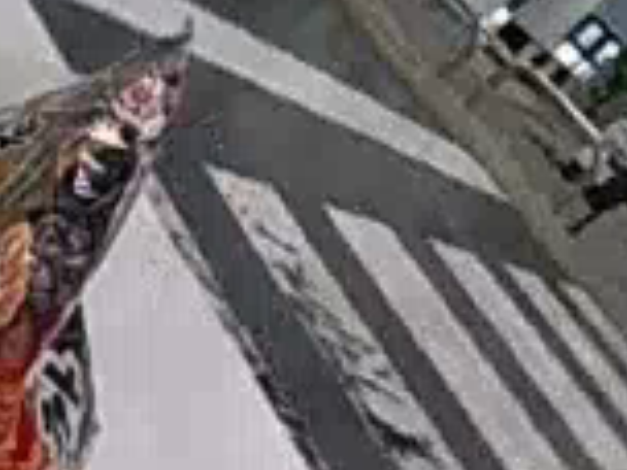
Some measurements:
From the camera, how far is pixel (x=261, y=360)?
Approx. 2352 mm
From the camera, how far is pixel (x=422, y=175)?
Approx. 5294 mm
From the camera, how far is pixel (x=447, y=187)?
Approx. 5541 mm
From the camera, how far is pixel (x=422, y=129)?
Approx. 6339 mm
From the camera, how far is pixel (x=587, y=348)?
Approx. 5230 mm
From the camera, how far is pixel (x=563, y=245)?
Approx. 6562 mm
